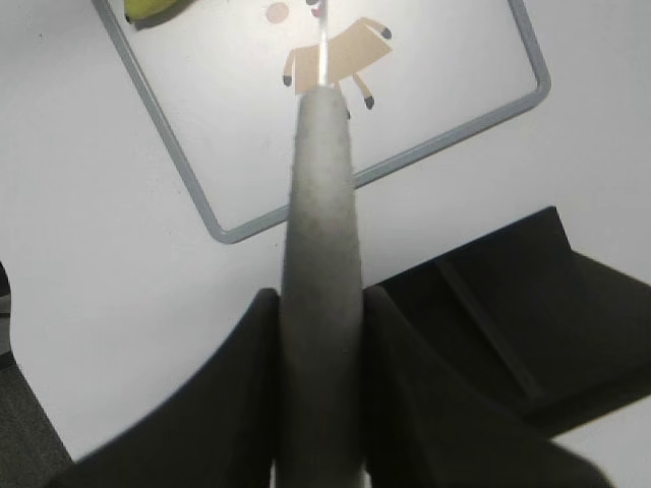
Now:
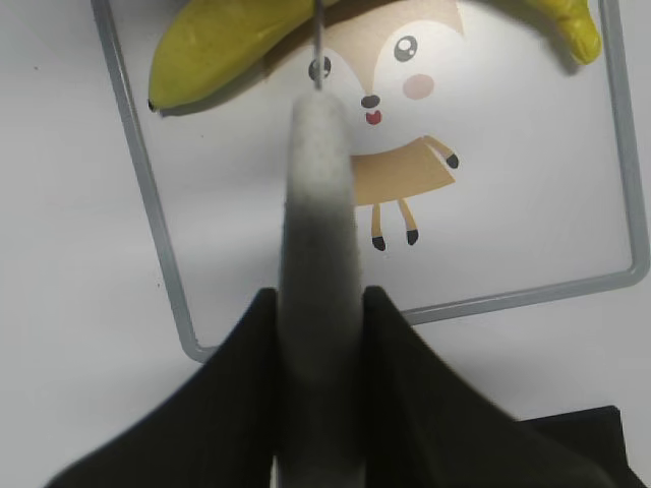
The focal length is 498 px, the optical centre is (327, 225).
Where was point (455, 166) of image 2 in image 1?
[389, 37]
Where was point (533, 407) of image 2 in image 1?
[489, 220]
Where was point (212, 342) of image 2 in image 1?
[230, 224]
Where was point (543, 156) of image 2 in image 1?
[453, 15]
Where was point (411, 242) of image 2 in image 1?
[369, 107]
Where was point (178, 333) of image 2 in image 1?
[202, 223]
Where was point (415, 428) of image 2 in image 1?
on the gripper
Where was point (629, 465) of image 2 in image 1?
[572, 249]
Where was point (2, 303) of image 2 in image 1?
[51, 233]
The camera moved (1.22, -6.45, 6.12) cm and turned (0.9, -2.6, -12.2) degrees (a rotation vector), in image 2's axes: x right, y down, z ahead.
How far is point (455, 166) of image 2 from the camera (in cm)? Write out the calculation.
Same point in image 1: (389, 37)
Lens distortion: small
With the camera's turn undone = (389, 37) rotated by (-0.9, 2.6, 12.2) degrees = (449, 64)
Shift in y = 64 - 166 = -102 px
Pixels from centre = 64 - 225 = -161 px
Depth = (focal length * move down - pixels from centre * move ahead) / shift = (498 * (-6.45) - (-161) * 6.12) / (-102) = (-3212.1 - (-985.32)) / (-102) = -2226.78 / (-102) = 21.8 cm
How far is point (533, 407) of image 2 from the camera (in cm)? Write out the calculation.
Same point in image 1: (489, 220)
Lens distortion: small
With the camera's turn undone = (489, 220) rotated by (-0.9, 2.6, 12.2) degrees = (511, 265)
Shift in y = 265 - 407 = -142 px
Pixels from centre = 265 - 225 = 40 px
Depth = (focal length * move down - pixels from centre * move ahead) / shift = (498 * (-6.45) - 40 * 6.12) / (-142) = (-3212.1 - 244.8) / (-142) = -3456.9 / (-142) = 24.3 cm
